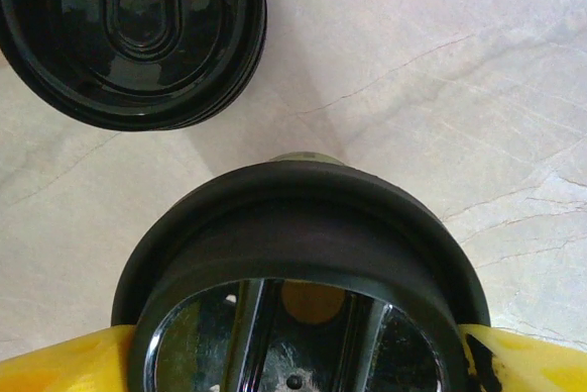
Q: What's the planar correction from the current tool axis to the takeout coffee, in metres? Format: JSON Count right and down as positive.
A: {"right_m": 0.000, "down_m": -0.023}
